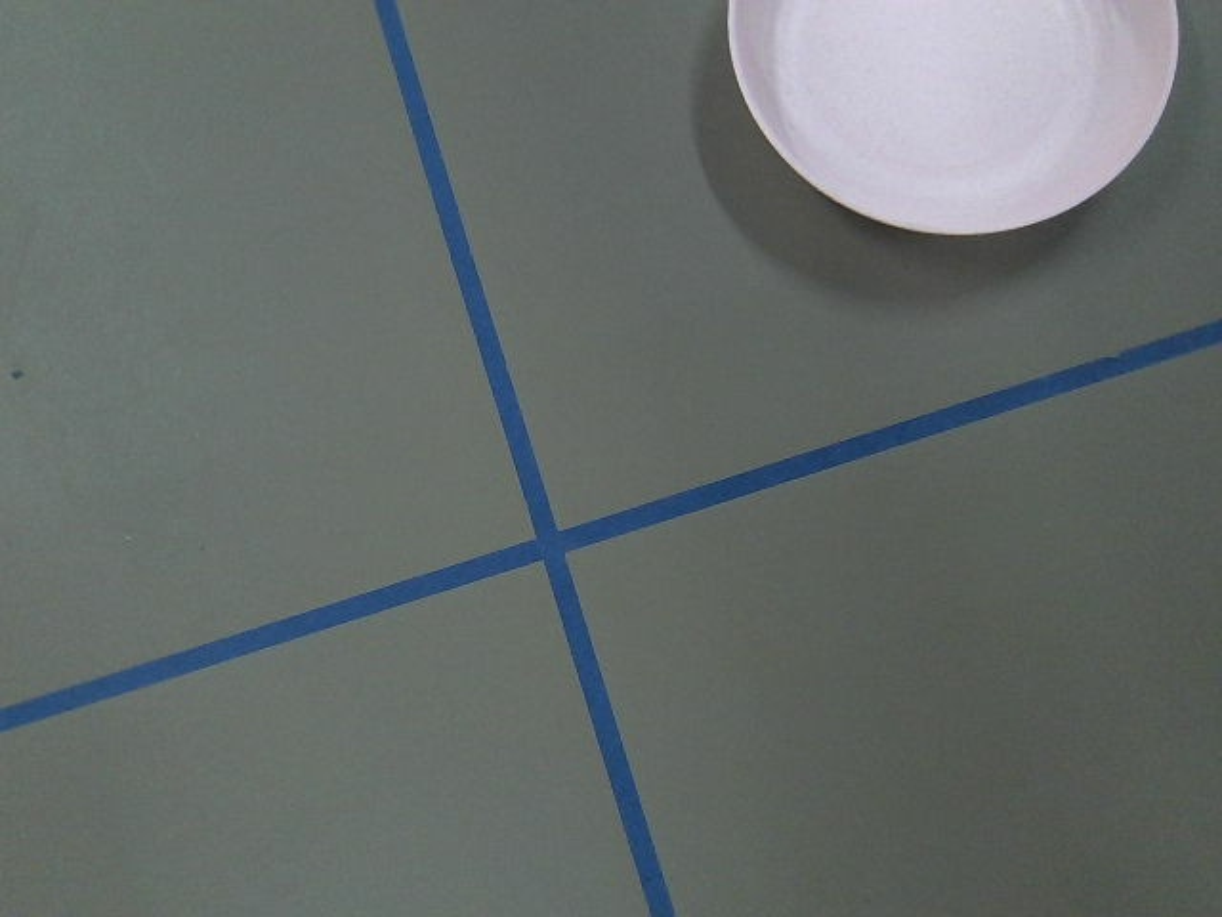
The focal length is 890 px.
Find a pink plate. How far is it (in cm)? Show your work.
Pixel: (940, 115)
Edges: (755, 117), (1158, 117)
Span in pixels = 1158 - 755 = 403 px
Physical span ~ 17.7 cm
Depth = focal length * physical span / span in pixels = 890 * 17.7 / 403 = 39.1 cm
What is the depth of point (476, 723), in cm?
39.7
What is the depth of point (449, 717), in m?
0.397
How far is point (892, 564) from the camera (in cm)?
39.8
